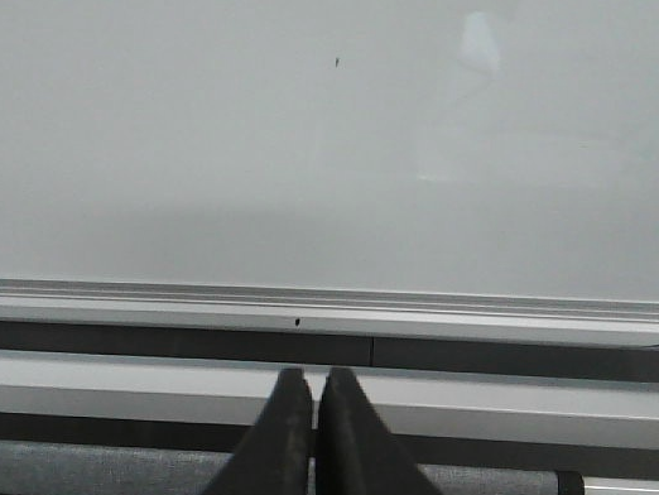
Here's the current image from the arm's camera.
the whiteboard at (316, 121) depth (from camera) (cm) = 21
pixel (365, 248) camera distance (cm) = 23
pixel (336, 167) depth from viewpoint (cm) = 21
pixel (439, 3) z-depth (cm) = 18
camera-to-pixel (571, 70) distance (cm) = 19
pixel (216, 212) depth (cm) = 23
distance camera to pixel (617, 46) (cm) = 18
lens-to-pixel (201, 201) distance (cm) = 23
